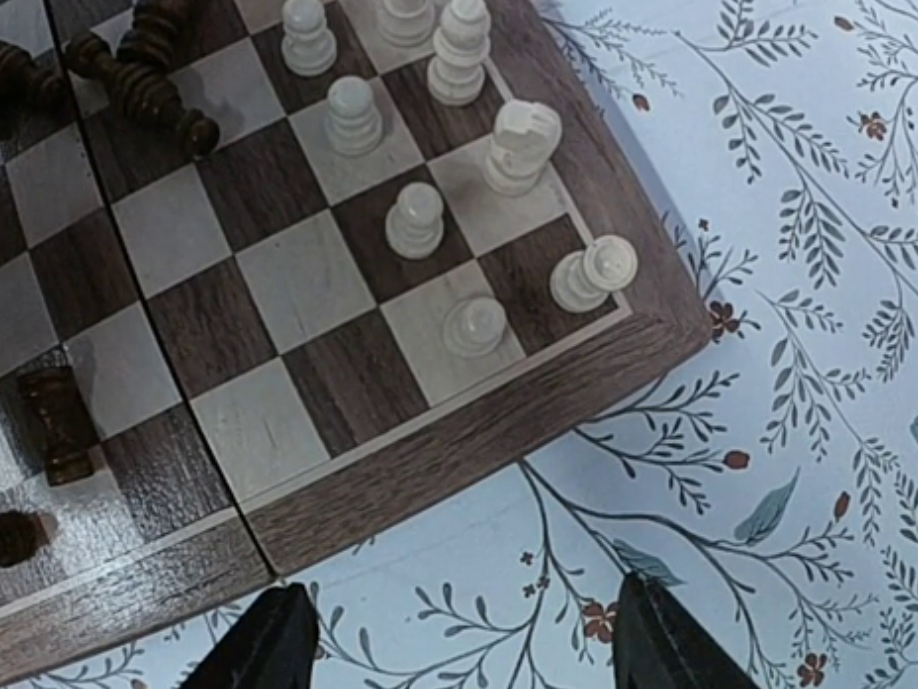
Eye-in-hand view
Which way should I jog the tool to line it up with the dark pawn at x=6, y=541, left or right? left
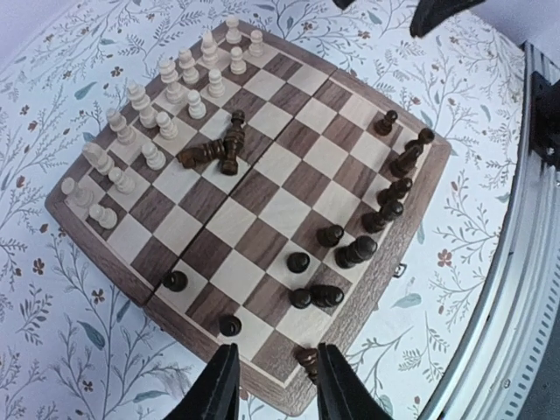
Which way should I jog the tool to line it up with the board at x=313, y=159, left or right? right
